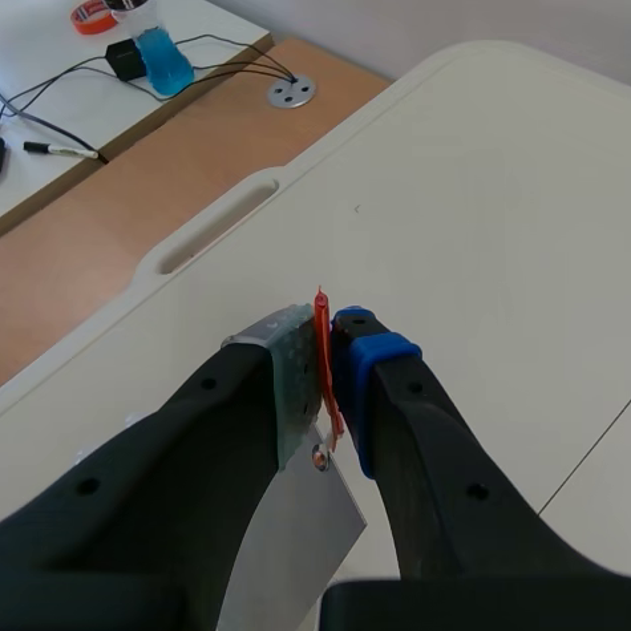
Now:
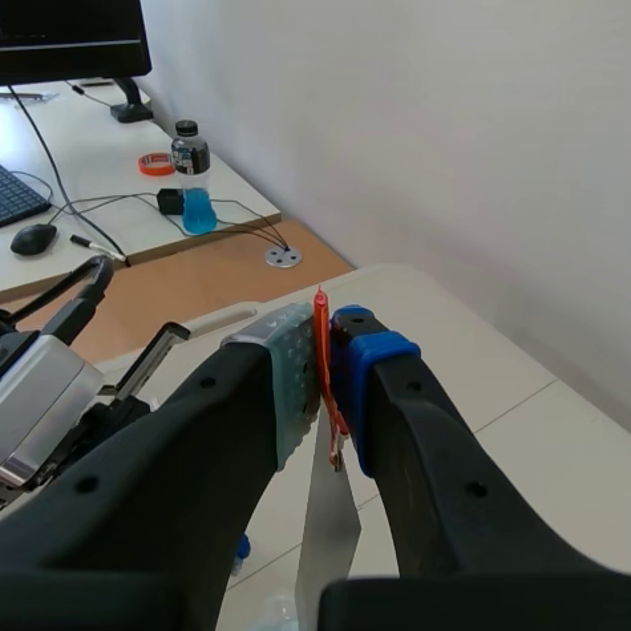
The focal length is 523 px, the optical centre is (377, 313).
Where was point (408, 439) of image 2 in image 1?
on the gripper
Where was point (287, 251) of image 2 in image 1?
[295, 83]
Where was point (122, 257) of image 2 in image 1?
[93, 152]
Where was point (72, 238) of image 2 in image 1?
[25, 146]
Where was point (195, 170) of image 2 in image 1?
[136, 2]
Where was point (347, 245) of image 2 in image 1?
[370, 49]
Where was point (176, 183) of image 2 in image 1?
[124, 34]
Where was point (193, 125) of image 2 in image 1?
out of view
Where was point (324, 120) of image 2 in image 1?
out of view
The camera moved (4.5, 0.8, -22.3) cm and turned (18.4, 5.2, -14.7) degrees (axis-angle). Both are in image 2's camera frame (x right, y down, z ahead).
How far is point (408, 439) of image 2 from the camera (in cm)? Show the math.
Match in image 1: it moves with the camera, so can't triangulate
Estimated depth ≈ 7.8 cm
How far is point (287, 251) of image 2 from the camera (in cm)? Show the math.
Match in image 1: (295, 83)
Lens distortion: small
With the camera's turn undone = (295, 83) rotated by (-18.4, -5.2, 14.7) degrees = (291, 243)
Parallax in y = 243 − 251 = -8 px, too small to triangulate
Estimated depth ≈ 108.7 cm
